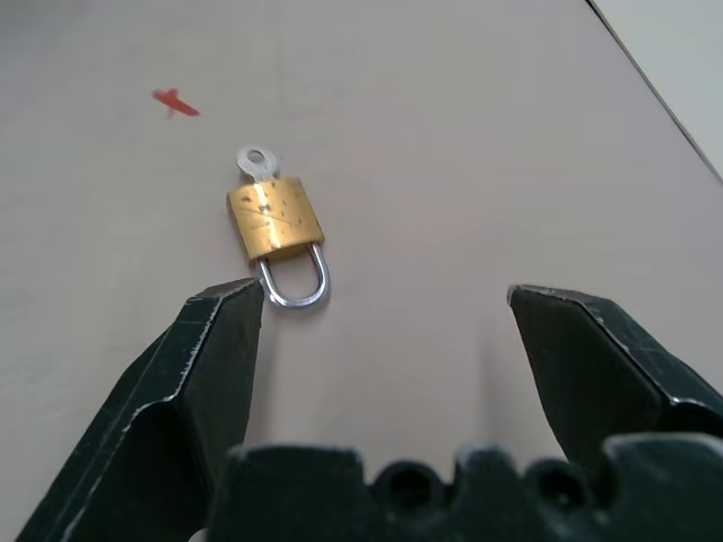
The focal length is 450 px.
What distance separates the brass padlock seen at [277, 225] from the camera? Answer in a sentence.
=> Measured from the camera, the brass padlock seen at [277, 225] is 13 centimetres away.
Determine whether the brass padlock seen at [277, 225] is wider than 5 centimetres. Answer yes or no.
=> no
